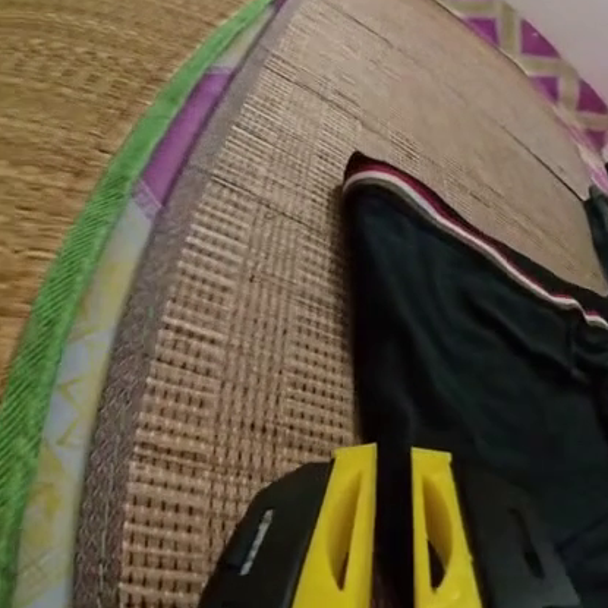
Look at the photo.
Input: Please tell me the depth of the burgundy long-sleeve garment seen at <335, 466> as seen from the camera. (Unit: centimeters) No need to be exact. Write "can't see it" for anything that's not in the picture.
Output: can't see it
